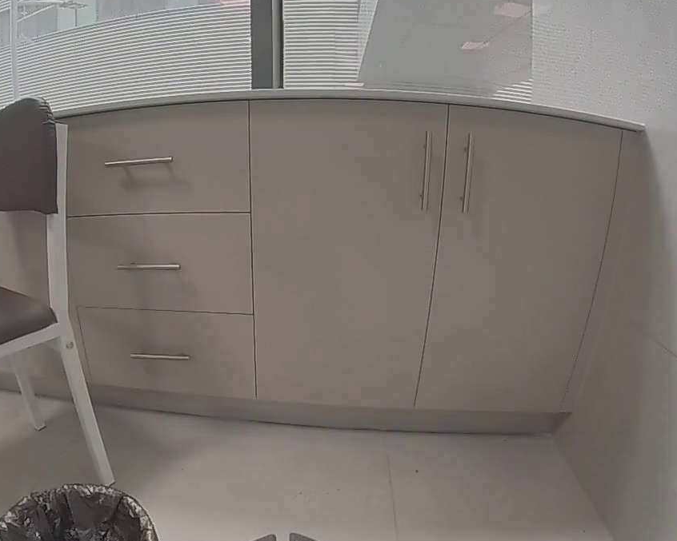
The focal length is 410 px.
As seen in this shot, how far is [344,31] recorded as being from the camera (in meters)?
1.159

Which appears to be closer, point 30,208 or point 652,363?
point 30,208

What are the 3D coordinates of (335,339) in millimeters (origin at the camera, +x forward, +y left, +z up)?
(901, 4, -149)

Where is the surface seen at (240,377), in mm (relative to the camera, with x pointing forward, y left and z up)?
(932, 228, -251)

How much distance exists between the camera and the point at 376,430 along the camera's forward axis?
104.0 cm

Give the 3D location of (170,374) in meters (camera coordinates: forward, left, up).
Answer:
(0.931, 0.408, -0.250)

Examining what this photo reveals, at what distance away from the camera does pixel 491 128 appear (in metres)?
0.780

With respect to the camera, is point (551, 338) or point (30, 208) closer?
point (30, 208)

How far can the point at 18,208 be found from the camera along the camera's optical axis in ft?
1.970

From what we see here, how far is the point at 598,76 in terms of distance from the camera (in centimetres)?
90.3

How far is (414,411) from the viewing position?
3.336 ft

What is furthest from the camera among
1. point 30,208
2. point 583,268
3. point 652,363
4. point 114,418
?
point 114,418

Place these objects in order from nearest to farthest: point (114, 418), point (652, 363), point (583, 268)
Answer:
point (652, 363) < point (583, 268) < point (114, 418)

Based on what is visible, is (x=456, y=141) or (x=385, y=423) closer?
(x=456, y=141)

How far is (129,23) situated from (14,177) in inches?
34.80

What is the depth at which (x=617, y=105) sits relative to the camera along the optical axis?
33.40 inches

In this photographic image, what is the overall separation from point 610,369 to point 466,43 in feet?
3.179

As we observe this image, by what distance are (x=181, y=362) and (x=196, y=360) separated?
0.041 m

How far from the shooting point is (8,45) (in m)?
1.169

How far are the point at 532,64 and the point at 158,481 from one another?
155.0cm

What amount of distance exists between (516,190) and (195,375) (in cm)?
81.7

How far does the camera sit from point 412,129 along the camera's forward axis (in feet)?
2.572

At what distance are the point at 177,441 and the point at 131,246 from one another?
1.616 feet
